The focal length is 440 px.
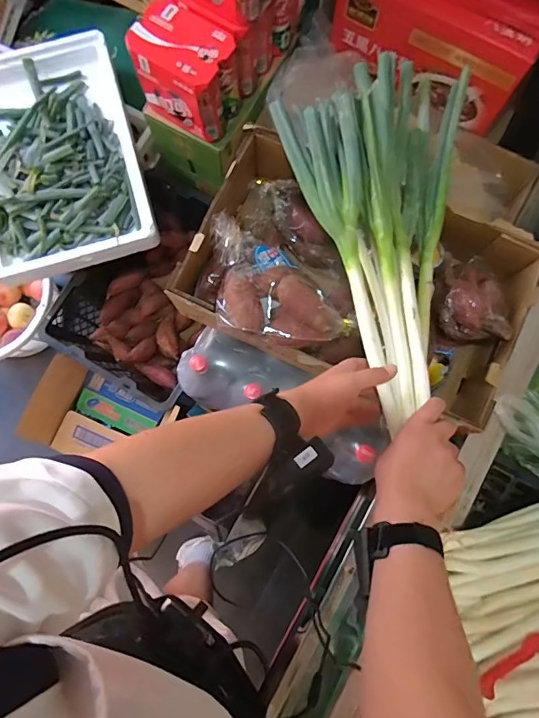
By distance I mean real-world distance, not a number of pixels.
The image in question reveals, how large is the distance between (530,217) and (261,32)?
666 millimetres

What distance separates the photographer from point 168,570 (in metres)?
1.304

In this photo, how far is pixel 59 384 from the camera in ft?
3.344

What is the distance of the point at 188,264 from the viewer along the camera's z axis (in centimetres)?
66.4

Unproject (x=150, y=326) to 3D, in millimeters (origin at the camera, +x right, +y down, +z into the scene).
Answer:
(-329, -89, 1199)

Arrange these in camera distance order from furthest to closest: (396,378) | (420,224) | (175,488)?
(420,224) > (396,378) > (175,488)

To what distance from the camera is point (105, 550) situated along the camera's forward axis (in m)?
0.285

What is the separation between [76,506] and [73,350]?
83.2 centimetres

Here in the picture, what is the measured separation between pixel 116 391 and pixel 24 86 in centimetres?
73.6

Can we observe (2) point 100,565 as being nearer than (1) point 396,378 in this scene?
Yes

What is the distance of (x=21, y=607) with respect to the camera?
0.218 m

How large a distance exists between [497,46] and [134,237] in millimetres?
780

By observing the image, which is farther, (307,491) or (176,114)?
(307,491)

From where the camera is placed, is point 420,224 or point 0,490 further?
point 420,224

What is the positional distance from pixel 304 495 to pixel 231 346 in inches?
31.59

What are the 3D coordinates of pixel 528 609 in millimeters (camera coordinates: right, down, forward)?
(321, 312, 543)

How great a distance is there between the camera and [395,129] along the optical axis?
2.263 feet

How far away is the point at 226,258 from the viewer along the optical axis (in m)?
0.659

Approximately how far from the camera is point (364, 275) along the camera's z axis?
1.910 feet

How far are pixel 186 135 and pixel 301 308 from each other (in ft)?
1.802

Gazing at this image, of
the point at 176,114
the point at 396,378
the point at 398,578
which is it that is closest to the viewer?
the point at 398,578

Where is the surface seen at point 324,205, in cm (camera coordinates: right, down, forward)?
(7.5, -21.1, 60.2)

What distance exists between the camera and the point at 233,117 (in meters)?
0.884
